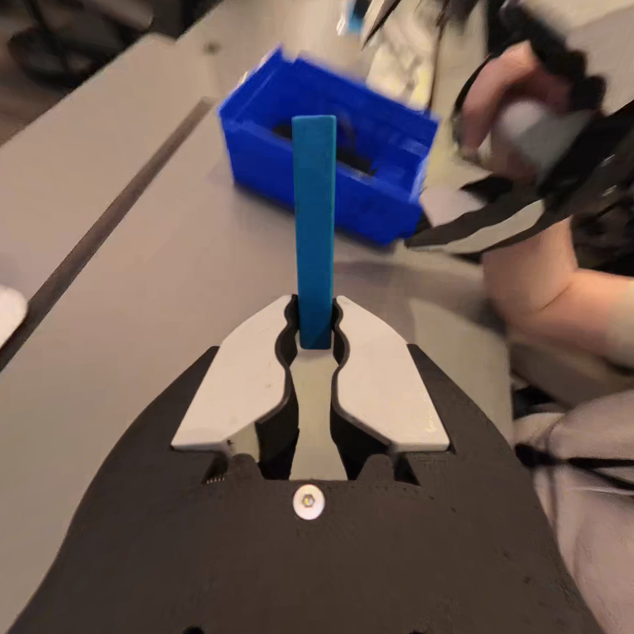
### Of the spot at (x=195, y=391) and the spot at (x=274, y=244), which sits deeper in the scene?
The spot at (x=274, y=244).

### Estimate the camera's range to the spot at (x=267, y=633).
Roughly 3.6 cm.

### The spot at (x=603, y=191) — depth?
Roughly 15.6 cm.

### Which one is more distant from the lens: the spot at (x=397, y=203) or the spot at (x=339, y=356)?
The spot at (x=397, y=203).

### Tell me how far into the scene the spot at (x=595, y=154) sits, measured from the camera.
Roughly 14.0 cm.

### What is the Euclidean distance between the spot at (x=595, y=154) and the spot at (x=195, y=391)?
Roughly 22.0 cm.

